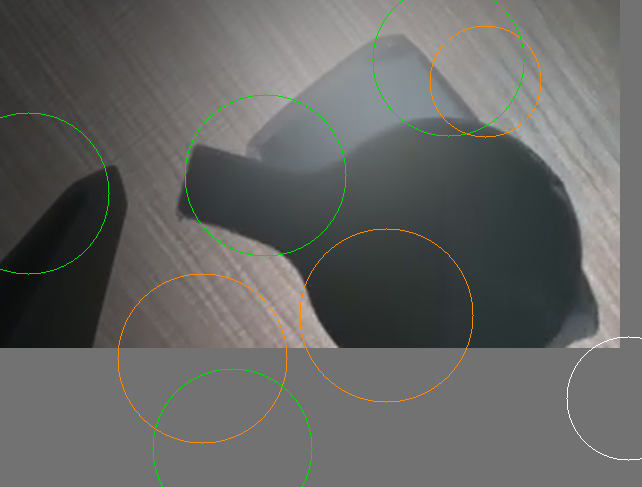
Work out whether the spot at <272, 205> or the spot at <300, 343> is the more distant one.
the spot at <300, 343>
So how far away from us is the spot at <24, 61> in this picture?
22.2 centimetres
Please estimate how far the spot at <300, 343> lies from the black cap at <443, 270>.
14.7 centimetres
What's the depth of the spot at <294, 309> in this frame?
21.0 centimetres
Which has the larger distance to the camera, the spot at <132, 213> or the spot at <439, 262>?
the spot at <132, 213>
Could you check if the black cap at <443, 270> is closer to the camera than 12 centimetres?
yes
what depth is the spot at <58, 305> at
8.9 centimetres
